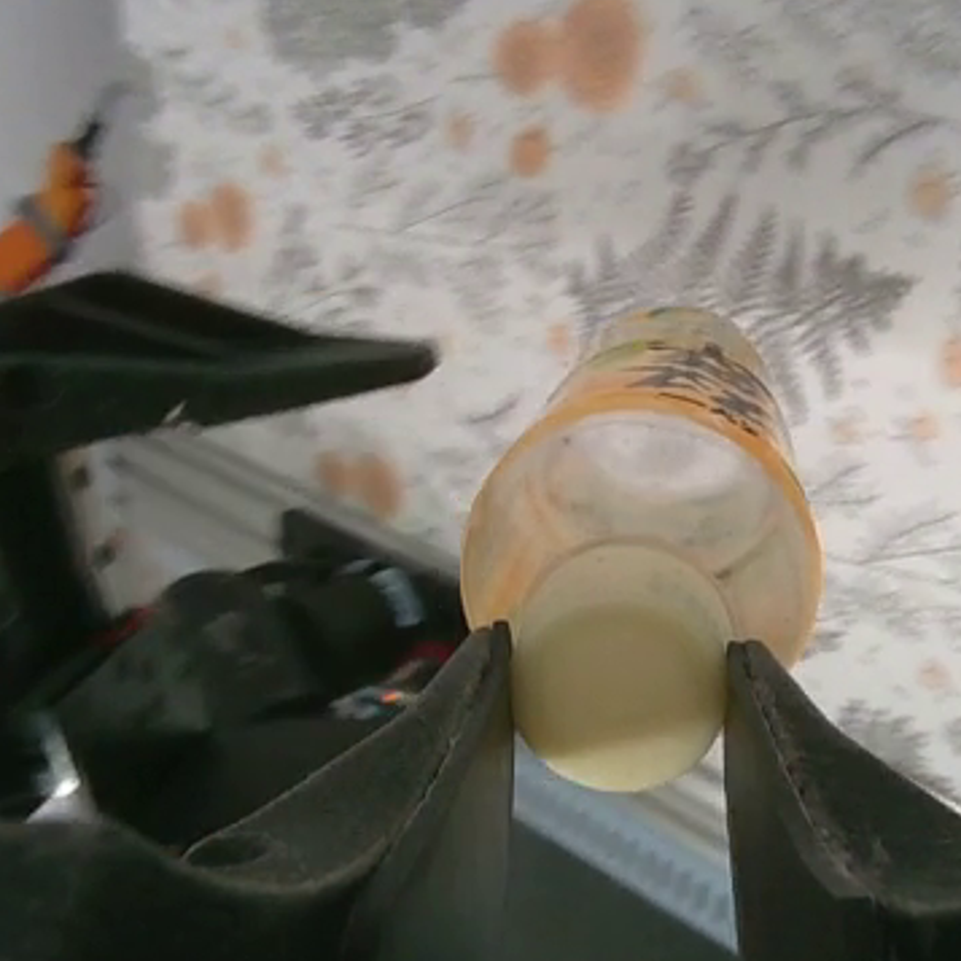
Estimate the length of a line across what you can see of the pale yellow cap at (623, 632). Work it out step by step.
Actual size: about 3.3 cm
Edges: (623, 545), (623, 790)
Size in the image = 790 - 545 = 245 px
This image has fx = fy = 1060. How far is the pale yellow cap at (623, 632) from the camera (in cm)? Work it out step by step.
Distance from the camera = focal length * actual size / size in the image = 1060 * 3.3 / 245 = 14.3 cm
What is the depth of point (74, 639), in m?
0.23
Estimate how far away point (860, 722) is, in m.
0.43
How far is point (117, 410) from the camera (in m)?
0.20
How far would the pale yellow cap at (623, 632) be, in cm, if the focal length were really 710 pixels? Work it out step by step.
Distance from the camera = focal length * actual size / size in the image = 710 * 3.3 / 245 = 9.6 cm
